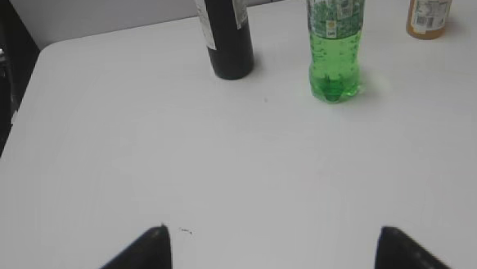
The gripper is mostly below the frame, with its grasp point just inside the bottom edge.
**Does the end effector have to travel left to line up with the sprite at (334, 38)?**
no

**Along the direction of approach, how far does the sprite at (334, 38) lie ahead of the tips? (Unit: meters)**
0.336m

